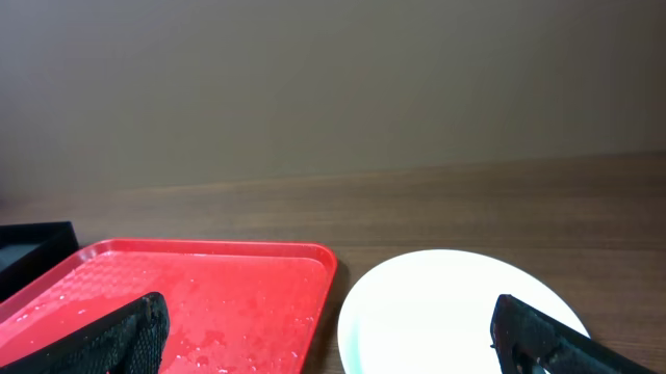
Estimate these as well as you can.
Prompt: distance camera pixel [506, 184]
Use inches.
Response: 20.2 in

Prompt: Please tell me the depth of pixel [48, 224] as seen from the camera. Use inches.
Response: 21.5 in

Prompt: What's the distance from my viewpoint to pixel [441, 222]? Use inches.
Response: 17.6 in

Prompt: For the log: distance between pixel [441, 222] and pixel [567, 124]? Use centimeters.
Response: 29.7 cm

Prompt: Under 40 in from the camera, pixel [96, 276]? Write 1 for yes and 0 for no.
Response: 1

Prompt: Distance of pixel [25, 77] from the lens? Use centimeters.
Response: 68.2 cm

